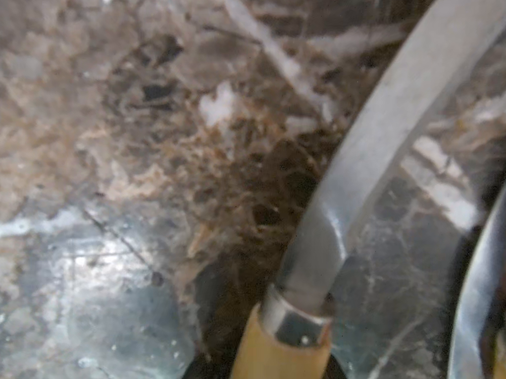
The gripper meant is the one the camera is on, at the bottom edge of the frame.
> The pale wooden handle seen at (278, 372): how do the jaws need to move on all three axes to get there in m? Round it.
right by 0.00m, up by 0.02m, back by 0.01m
